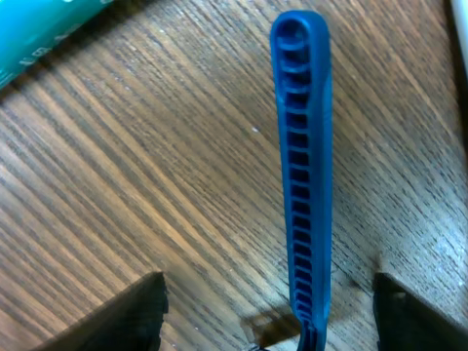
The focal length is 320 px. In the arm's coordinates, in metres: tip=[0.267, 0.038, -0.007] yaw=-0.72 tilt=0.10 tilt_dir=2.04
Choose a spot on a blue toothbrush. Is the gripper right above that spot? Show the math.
Blue toothbrush: at (300, 35)
Where the gripper would land: (270, 274)
Gap right in the picture ≈ 0.007 m
Gap up in the picture ≈ 0.070 m
Picture right, in the arm's axes = (cos(yaw), sin(yaw)) = (cos(-0.72), sin(-0.72)) = (0.752, -0.659)
Picture up, in the arm's axes = (-sin(yaw), cos(yaw)) = (0.659, 0.752)
Move = gap right · picture right + gap up · picture up = 0.007 · (0.752, -0.659) + 0.070 · (0.659, 0.752) = (0.051, 0.048) m
Goal = tip + move = (0.267, 0.038) + (0.051, 0.048) = (0.318, 0.086) m
Length of the move = √(0.051² + 0.048²) = 0.070 m
Lined up (within 0.02 m)? 0.070 ≥ 0.02, so no
